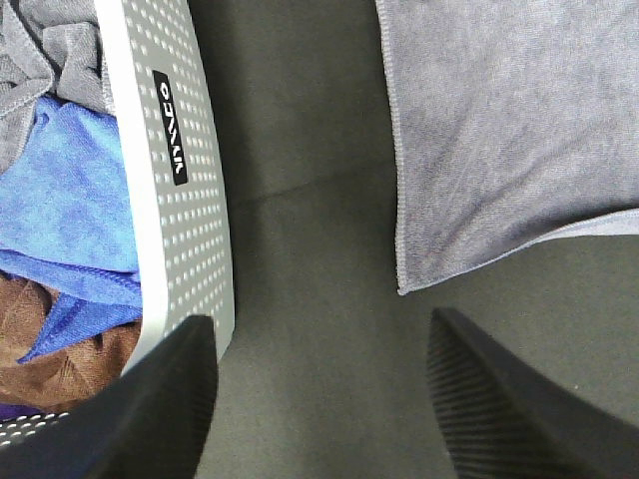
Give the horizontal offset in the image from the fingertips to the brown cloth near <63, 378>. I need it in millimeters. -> The off-center distance of the brown cloth near <63, 378> from the gripper centerline is 154 mm to the left.
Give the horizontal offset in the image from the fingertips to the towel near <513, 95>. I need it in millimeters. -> The off-center distance of the towel near <513, 95> from the gripper centerline is 137 mm to the right.
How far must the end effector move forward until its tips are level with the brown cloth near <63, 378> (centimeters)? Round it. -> The approach depth from the fingertips to the brown cloth near <63, 378> is about 15 cm.
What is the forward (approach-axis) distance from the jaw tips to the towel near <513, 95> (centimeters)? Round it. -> The forward distance from the fingertips along the gripper's pointing direction to the towel near <513, 95> is 24 cm.
